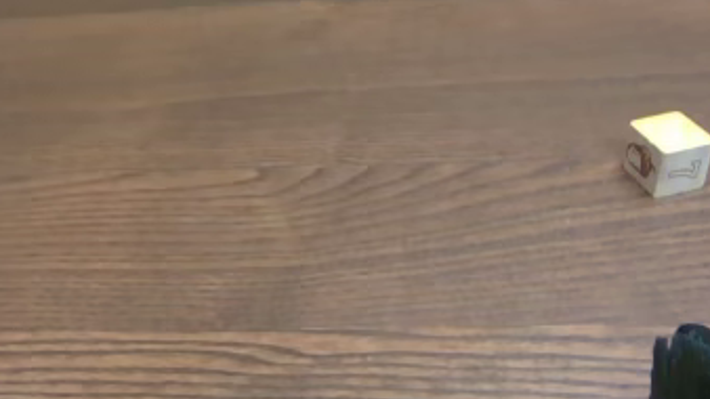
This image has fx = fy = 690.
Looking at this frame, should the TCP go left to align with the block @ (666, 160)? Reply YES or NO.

NO

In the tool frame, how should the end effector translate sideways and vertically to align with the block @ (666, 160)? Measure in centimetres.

18.3 cm to the right, 9.7 cm down.

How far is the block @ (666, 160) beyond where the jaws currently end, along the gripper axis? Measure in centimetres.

22.6 cm.

